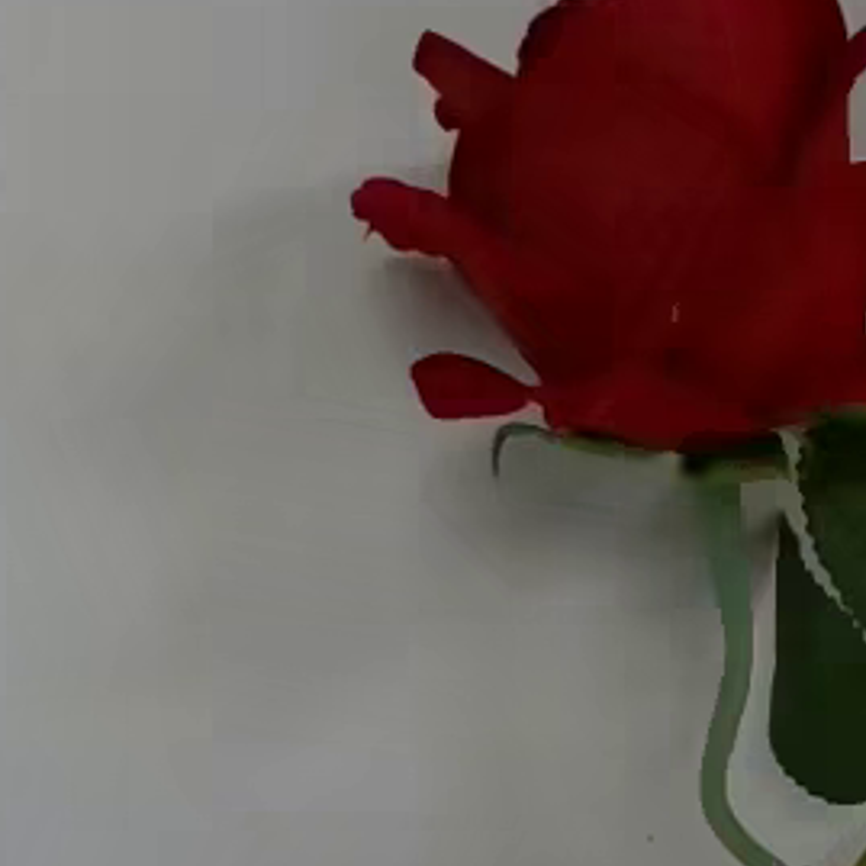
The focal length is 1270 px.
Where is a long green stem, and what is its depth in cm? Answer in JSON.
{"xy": [719, 507], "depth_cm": 23.5}
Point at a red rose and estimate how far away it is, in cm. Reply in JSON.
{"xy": [671, 197], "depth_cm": 15.9}
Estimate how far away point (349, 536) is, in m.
0.216
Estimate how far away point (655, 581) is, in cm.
23.5
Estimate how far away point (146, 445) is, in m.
0.204
